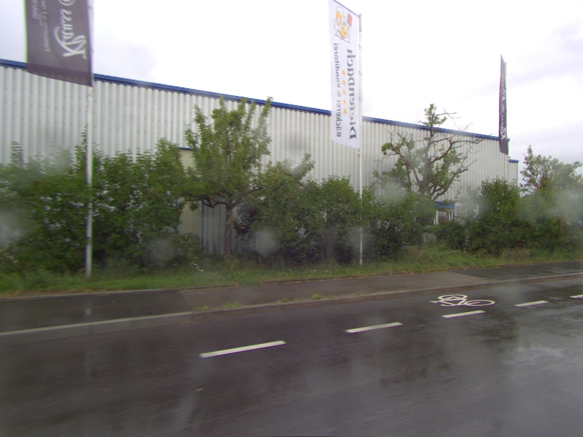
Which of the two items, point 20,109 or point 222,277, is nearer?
point 222,277

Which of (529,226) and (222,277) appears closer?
(222,277)

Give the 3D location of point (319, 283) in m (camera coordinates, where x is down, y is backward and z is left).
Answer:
(1.39, -7.97, -0.63)

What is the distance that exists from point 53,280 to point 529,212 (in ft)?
47.0

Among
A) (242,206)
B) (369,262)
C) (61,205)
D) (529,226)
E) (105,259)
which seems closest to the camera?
(61,205)

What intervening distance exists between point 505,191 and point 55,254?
48.0ft

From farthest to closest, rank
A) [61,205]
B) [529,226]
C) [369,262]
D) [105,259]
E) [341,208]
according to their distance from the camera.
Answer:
[529,226]
[369,262]
[341,208]
[105,259]
[61,205]

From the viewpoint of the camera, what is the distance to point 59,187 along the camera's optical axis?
7.23 m

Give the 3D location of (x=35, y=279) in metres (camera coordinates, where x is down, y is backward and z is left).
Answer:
(1.13, -7.07, 4.92)

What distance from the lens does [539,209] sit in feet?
45.1

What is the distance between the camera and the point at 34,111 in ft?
36.2

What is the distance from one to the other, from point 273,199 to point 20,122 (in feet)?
25.9

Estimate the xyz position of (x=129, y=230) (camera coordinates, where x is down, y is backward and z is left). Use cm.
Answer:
(29, -885, 392)

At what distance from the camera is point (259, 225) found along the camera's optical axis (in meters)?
9.29

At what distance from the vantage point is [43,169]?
7363 millimetres

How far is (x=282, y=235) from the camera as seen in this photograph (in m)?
8.87

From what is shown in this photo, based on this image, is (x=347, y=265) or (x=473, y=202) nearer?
(x=347, y=265)

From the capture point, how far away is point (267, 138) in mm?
11029

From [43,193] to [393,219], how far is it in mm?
9941

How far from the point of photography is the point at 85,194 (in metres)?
7.45

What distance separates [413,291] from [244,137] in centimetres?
582

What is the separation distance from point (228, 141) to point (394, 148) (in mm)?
6143

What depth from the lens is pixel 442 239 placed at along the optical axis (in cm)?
1429
